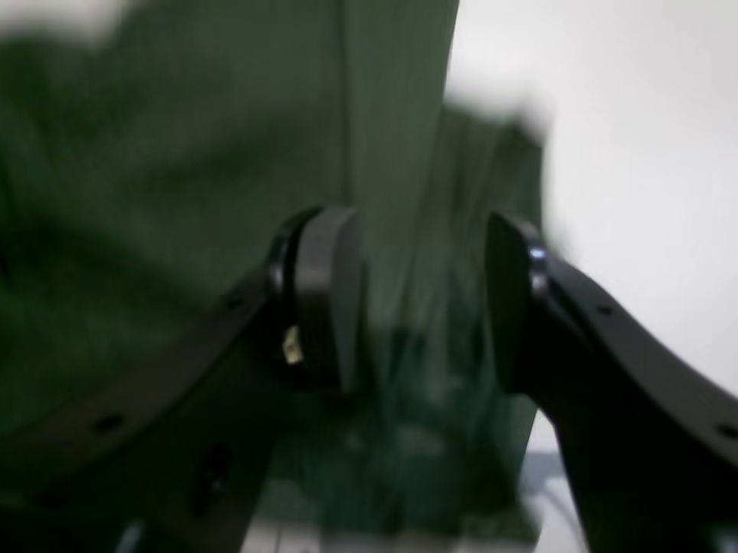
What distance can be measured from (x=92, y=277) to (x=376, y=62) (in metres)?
0.150

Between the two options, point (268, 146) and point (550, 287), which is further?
point (268, 146)

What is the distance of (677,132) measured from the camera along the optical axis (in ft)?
0.554

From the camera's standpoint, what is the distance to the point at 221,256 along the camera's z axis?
17.7 centimetres

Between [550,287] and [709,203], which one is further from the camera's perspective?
[709,203]

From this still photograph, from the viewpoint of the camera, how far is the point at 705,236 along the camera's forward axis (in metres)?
0.174

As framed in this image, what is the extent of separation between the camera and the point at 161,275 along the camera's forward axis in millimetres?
183

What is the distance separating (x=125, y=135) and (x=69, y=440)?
0.544ft

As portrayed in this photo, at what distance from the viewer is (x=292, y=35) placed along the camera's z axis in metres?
0.176

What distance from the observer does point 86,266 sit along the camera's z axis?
0.629 feet

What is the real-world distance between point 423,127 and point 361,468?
0.154 meters

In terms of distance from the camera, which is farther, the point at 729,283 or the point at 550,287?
the point at 729,283

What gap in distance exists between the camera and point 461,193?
17.7cm

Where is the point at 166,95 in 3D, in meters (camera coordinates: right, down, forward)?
(-0.082, -0.074, 0.182)

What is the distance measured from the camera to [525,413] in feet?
0.605

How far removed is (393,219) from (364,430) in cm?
9.6

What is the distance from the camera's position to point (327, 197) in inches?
7.24

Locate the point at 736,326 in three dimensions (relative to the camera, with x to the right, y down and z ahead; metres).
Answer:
(0.171, 0.023, 0.176)

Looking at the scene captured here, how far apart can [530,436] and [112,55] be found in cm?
23.9

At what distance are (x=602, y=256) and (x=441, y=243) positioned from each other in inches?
2.88

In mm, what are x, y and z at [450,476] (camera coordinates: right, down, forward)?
(38, 92, 191)
